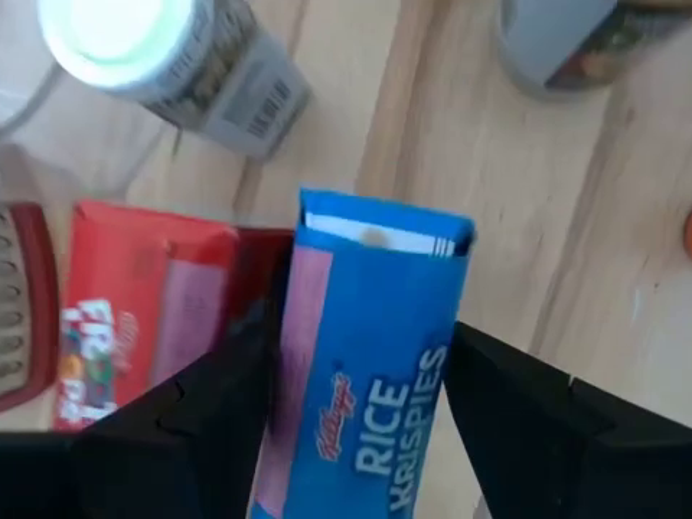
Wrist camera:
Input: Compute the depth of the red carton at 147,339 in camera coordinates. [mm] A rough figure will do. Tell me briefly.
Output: 99 mm.
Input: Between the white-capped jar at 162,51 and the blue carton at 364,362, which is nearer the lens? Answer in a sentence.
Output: The blue carton is in front.
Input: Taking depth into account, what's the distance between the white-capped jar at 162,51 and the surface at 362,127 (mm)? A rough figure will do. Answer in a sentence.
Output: They're about 113 mm apart.
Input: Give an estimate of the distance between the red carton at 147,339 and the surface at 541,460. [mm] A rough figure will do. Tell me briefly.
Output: Roughly 79 mm.
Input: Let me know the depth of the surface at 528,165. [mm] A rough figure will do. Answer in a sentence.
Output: It's about 203 mm away.
